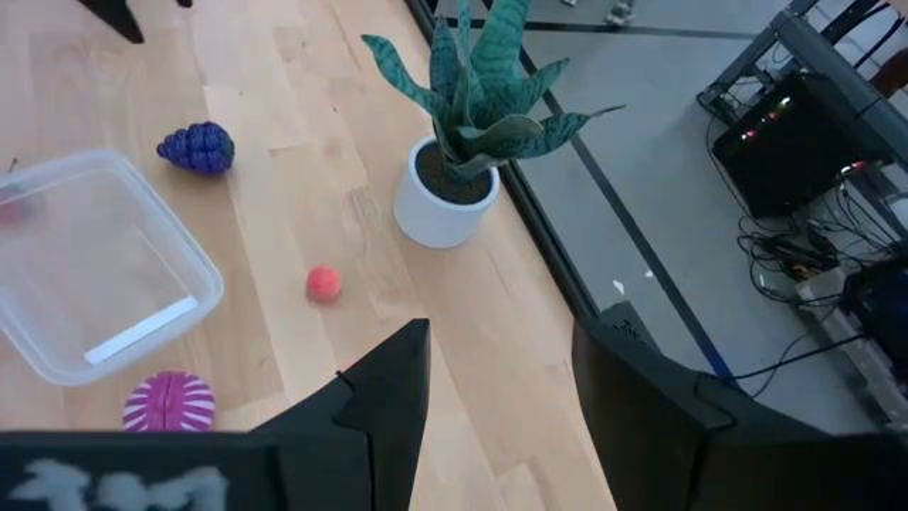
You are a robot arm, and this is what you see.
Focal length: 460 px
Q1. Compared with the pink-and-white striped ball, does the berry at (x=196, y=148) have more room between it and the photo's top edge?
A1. No

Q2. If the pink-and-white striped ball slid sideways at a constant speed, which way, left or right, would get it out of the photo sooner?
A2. Left

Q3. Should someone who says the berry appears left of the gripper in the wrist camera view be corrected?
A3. No

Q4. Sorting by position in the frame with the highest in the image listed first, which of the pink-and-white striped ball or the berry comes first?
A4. The berry

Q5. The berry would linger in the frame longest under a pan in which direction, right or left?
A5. Left

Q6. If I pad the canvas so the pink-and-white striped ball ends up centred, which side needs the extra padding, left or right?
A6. Left

